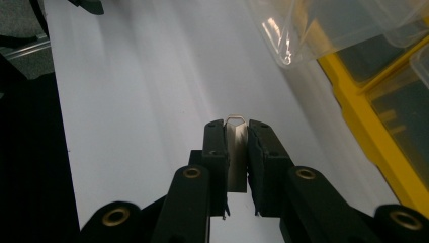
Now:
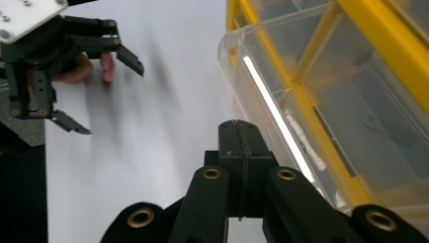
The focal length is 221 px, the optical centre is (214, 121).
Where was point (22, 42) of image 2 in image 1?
out of view
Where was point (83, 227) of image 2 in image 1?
[102, 127]
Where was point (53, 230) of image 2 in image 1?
[71, 131]
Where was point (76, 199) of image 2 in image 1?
[92, 102]
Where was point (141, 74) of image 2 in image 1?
out of view
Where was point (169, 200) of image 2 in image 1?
[193, 96]
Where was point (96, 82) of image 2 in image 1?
out of view
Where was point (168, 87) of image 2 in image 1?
out of view
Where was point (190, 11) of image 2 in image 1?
out of view
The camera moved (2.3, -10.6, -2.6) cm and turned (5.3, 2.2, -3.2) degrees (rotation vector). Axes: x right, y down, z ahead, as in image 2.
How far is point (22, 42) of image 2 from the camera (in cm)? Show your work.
Match in image 1: out of view, so can't triangulate
Depth by eye ≈ 20.8 cm
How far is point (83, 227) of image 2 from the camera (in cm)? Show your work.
Match in image 1: (102, 127)
Lens distortion: small
Corrected for the turn = (102, 127) rotated by (-5.3, -2.2, 3.2) degrees = (90, 141)
Parallax in y = 141 − 227 = -86 px
Pixels from centre = 141 − 121 = 20 px
Depth = (focal length × move down − pixels from centre × move ahead) ÷ parallax = (221 × (-10.6) − 20 × (-2.6)) ÷ (-86) = (-2342.6 − (-52)) ÷ (-86) = -2290.6 ÷ (-86) = 26.6 cm
